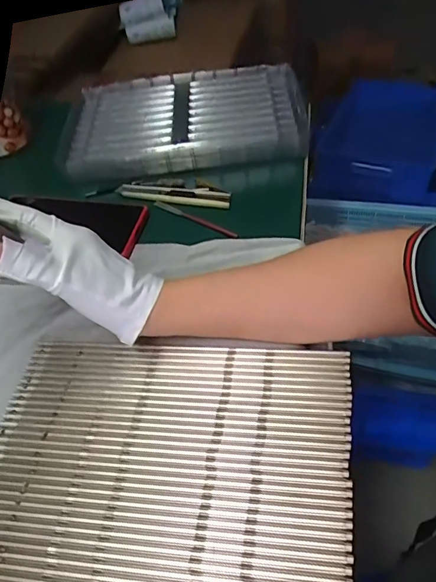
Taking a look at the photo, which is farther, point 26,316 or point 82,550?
point 26,316

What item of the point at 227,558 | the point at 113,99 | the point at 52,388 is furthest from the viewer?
the point at 113,99

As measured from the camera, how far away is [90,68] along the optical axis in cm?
97.5

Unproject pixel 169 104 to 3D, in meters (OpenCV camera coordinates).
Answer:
(-0.057, -0.219, 0.548)

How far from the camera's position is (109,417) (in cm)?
34.3

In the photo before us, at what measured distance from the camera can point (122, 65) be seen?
1010mm

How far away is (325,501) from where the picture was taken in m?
0.290

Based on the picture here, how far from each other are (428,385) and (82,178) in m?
0.635

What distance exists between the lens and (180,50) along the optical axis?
968 mm

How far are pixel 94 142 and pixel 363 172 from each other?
869 millimetres

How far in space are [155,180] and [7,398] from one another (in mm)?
269

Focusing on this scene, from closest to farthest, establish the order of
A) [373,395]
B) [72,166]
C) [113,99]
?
[72,166] → [113,99] → [373,395]

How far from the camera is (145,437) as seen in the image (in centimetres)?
33.1

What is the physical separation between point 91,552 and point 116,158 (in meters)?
0.388

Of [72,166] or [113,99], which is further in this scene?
[113,99]

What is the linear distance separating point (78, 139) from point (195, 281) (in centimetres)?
28.6

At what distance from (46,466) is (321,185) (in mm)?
1158

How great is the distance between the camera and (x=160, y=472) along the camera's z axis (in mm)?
314

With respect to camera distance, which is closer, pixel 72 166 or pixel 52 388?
pixel 52 388

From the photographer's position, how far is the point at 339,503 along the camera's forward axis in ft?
0.944

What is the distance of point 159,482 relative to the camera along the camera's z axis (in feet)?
1.018

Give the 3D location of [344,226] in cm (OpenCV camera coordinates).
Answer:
(24.1, -12.2, 89.0)

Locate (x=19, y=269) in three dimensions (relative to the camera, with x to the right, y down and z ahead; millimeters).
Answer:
(-124, -14, 293)
